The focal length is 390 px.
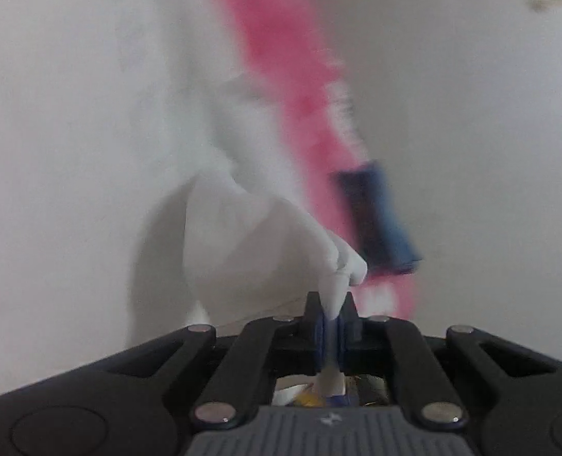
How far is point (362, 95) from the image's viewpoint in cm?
156.5

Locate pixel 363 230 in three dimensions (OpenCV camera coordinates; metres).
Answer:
(0.133, 0.005, 0.615)

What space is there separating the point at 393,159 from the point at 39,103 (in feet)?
4.77

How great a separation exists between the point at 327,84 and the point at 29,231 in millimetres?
731

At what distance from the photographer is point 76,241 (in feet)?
0.65

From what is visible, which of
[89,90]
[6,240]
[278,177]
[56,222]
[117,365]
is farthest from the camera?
[278,177]

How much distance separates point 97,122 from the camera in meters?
0.23

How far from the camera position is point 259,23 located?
1.827 feet

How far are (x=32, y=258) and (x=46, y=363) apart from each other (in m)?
0.05

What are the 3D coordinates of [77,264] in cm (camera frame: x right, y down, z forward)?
(-11.5, 2.1, 19.3)

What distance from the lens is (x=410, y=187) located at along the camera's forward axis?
1465mm

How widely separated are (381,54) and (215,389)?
5.630ft

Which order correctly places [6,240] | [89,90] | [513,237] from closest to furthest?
1. [6,240]
2. [89,90]
3. [513,237]

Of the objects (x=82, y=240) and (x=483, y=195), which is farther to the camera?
(x=483, y=195)

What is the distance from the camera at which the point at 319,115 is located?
0.67 meters

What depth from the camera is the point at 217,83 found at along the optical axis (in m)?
0.39

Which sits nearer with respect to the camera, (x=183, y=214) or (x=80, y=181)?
(x=80, y=181)

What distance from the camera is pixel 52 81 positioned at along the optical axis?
0.20 metres

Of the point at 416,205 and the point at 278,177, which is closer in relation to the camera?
the point at 278,177

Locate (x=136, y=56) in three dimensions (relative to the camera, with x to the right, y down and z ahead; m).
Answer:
(-0.125, -0.141, 0.284)

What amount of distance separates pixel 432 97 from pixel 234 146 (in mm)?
1315

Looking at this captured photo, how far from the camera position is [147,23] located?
0.997ft

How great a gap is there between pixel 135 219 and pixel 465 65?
60.91 inches
